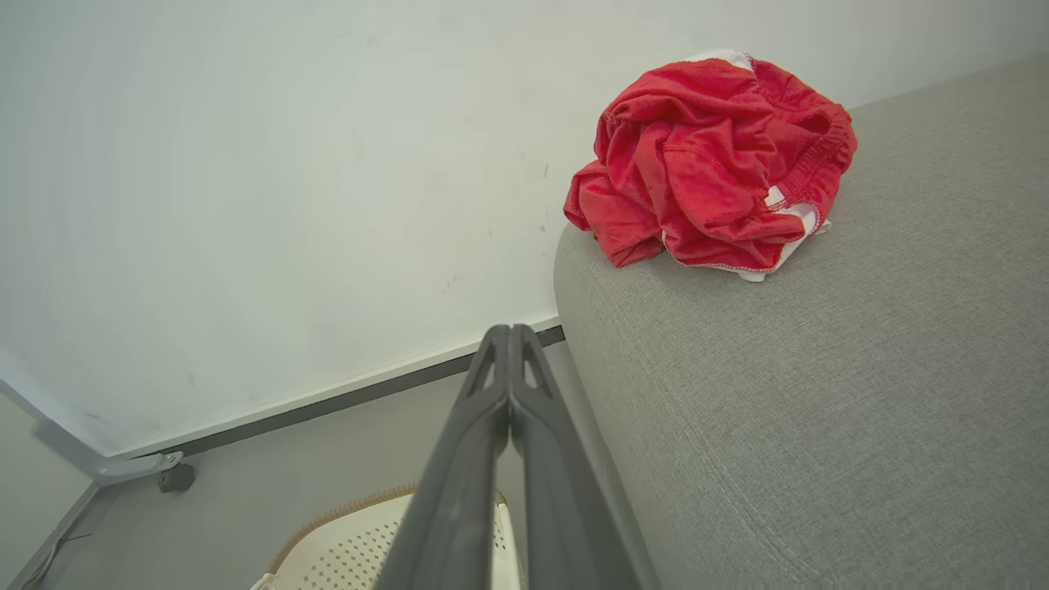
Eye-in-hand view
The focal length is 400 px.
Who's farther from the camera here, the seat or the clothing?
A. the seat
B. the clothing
B
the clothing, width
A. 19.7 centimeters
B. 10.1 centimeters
A
